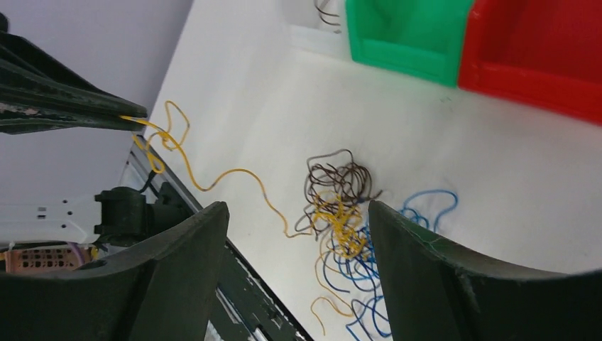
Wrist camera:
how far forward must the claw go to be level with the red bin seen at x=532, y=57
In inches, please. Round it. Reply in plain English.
The fingertips would come level with the red bin seen at x=532, y=57 after a forward move of 6 inches.
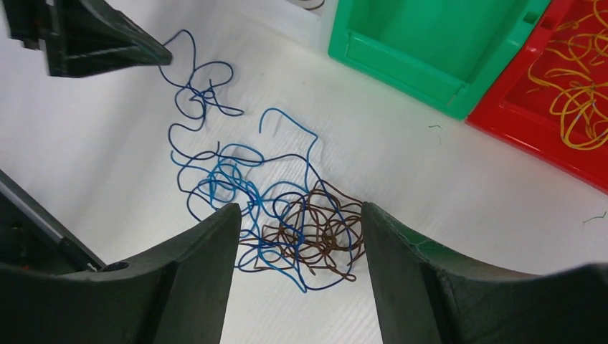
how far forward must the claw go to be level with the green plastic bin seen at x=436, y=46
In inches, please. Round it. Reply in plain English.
The fingertips would come level with the green plastic bin seen at x=436, y=46 after a forward move of 7 inches.
